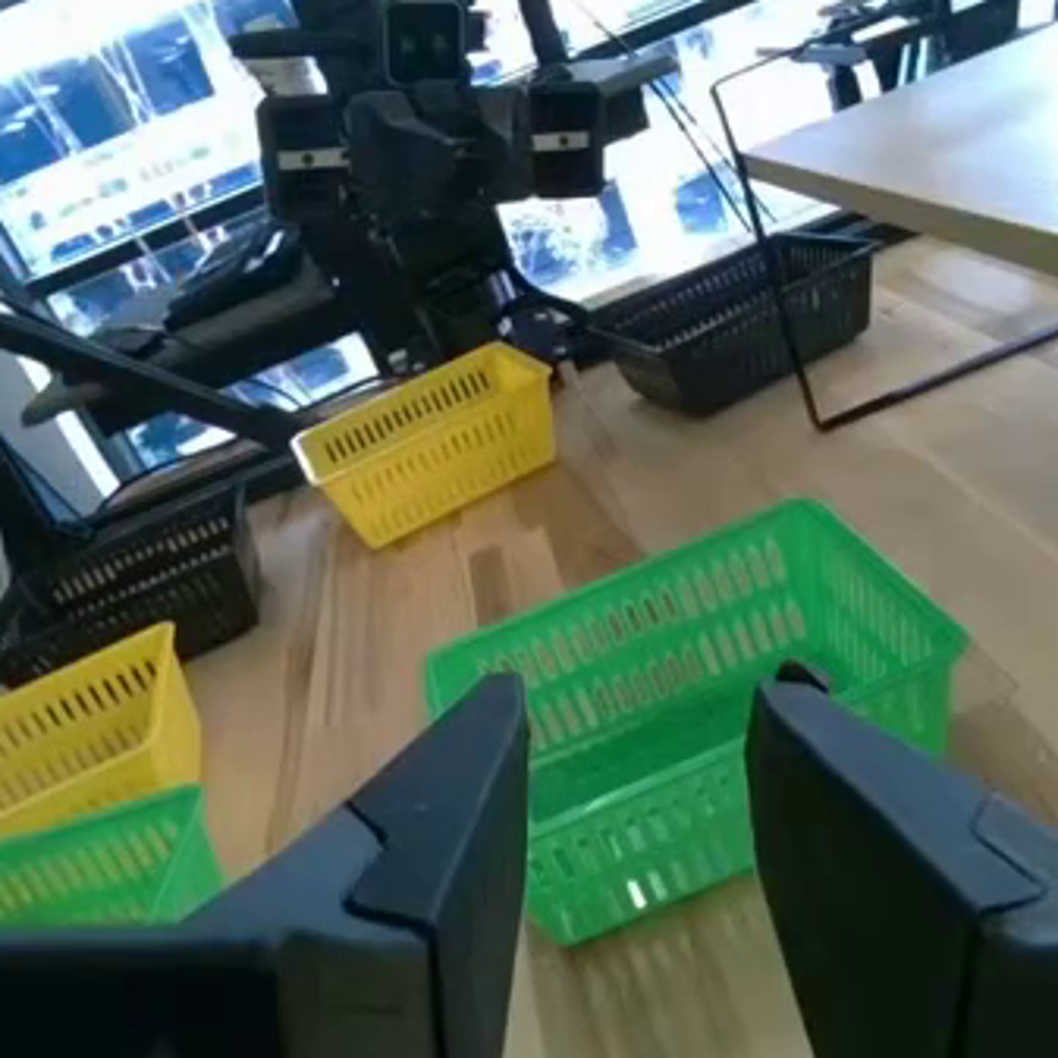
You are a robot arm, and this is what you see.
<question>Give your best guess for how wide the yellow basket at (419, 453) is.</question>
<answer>About 81 mm</answer>
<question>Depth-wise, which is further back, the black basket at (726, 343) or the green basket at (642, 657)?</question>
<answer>The black basket</answer>
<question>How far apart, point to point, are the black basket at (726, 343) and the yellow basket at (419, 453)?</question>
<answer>About 192 mm</answer>
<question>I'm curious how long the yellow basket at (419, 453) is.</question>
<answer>About 141 mm</answer>
